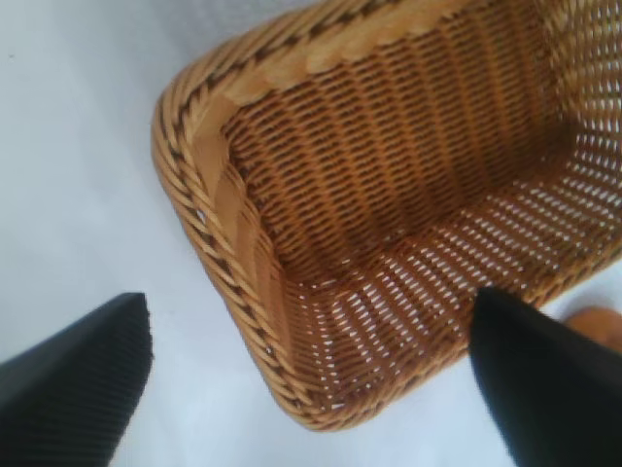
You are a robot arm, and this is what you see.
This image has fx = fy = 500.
| estimated depth of the point at column 161, row 394 (cm) | 32.2 |
| shallower of the point at column 5, row 399 and the point at column 525, row 340 | point at column 5, row 399 |
| the point at column 196, row 188 camera range (cm) | 18.6 |
| the point at column 61, row 30 distance from lens (cm) | 24.9 |
